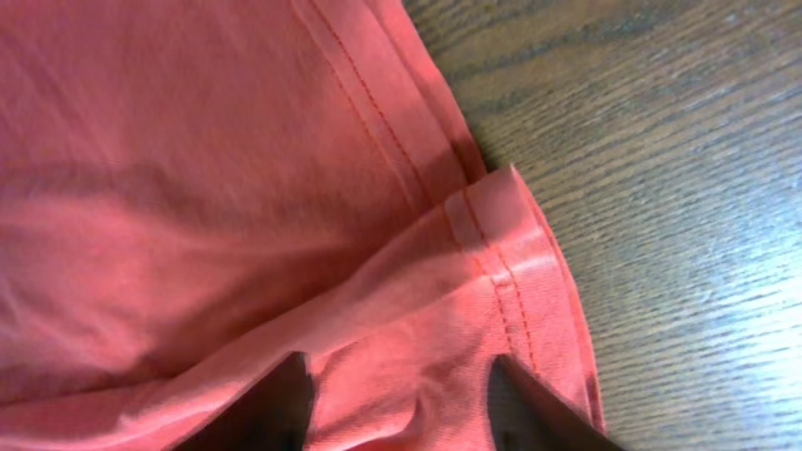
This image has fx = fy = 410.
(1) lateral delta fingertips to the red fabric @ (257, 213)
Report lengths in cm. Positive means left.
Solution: +5.0
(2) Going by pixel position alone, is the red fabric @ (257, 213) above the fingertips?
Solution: Yes
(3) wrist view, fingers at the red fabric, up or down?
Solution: up
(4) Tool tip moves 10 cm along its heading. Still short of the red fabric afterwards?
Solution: No
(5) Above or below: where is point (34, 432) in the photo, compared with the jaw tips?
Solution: Below
